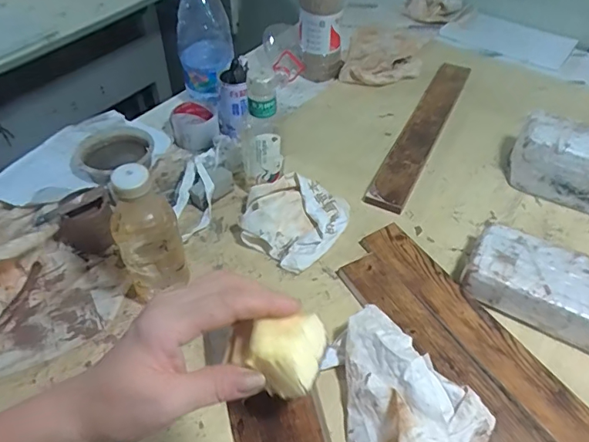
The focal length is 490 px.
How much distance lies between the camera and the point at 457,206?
2.523ft

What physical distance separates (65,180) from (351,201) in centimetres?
49.2

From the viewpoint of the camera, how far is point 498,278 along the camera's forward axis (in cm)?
60.9

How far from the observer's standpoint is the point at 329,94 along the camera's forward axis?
98.0 centimetres

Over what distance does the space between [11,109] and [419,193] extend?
4.544 ft

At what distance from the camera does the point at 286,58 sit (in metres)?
0.978

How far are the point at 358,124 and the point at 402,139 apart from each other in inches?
3.64

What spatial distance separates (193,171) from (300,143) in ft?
0.658

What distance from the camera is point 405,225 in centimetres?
73.7

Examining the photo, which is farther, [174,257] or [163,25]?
[163,25]

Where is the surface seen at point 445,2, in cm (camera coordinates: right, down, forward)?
(37.4, -53.8, 120.5)

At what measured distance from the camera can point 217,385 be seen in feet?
0.918

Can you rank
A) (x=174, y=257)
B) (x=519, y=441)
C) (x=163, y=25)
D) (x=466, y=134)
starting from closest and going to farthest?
1. (x=519, y=441)
2. (x=174, y=257)
3. (x=466, y=134)
4. (x=163, y=25)

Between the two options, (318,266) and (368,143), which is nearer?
(318,266)

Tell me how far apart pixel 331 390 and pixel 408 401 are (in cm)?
10.4

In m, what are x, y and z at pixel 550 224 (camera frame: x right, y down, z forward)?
(0.393, 0.005, 0.751)

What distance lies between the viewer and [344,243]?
710 mm

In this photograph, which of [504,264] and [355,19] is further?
[355,19]

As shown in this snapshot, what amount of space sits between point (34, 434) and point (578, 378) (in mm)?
571

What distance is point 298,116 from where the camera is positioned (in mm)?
922

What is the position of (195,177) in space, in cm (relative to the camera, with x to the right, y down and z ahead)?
(-15.2, -6.6, 74.8)

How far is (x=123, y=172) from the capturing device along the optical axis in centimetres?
49.5

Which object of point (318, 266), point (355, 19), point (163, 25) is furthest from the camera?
point (163, 25)
